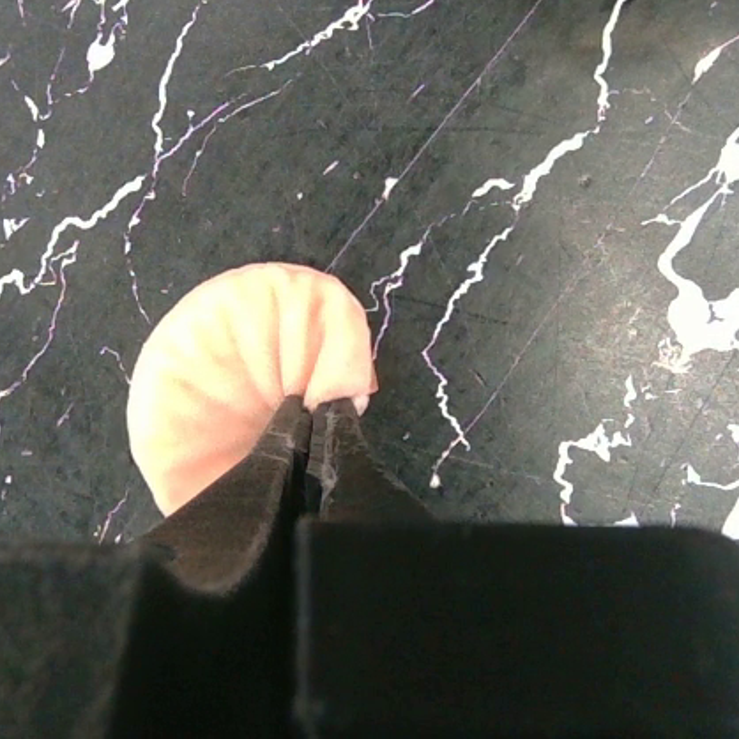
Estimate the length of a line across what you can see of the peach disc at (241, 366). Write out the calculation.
Actual size ≈ 5.3 cm
Endpoints: (127, 430), (359, 302)
Size in pixels = √((359 - 127)² + (430 - 302)²) = 265 px
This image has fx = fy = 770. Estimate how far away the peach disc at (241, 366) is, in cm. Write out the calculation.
Distance from the camera = focal length × actual size / size in pixels = 770 × 5.3 / 265 = 15.4 cm
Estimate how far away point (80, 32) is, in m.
0.16
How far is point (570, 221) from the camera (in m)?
0.15
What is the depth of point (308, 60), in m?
0.15
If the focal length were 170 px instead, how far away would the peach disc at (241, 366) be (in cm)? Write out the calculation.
Distance from the camera = focal length × actual size / size in pixels = 170 × 5.3 / 265 = 3.4 cm
